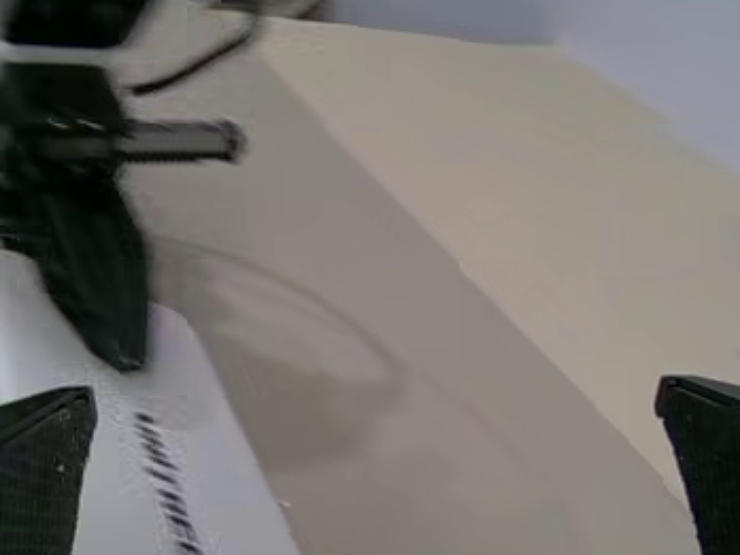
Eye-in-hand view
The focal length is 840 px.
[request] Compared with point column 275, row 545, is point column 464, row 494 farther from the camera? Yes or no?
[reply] yes
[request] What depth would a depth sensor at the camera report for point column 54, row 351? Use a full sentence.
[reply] The distance between the lens and point column 54, row 351 is 22.9cm.
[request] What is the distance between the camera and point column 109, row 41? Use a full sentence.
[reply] From the viewpoint of this photo, point column 109, row 41 is 24.6cm away.
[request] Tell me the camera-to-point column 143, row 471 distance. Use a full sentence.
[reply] From the lens, point column 143, row 471 is about 21.3cm away.
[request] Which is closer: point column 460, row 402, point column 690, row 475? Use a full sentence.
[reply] Between point column 460, row 402 and point column 690, row 475, the one that comes first in depth is point column 690, row 475.
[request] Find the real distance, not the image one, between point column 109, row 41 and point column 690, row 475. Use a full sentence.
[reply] The straight-line distance between point column 109, row 41 and point column 690, row 475 is 20.8cm.
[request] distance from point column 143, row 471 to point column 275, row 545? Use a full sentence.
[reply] The 3D distance between point column 143, row 471 and point column 275, row 545 comes to 4.0cm.
